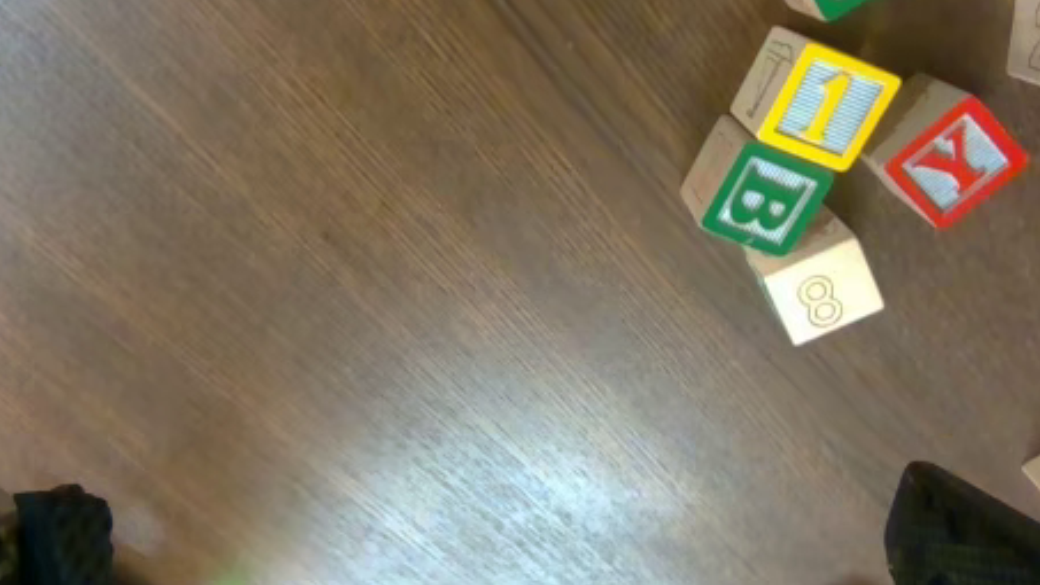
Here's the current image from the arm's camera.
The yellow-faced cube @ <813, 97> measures 3.8 centimeters across.
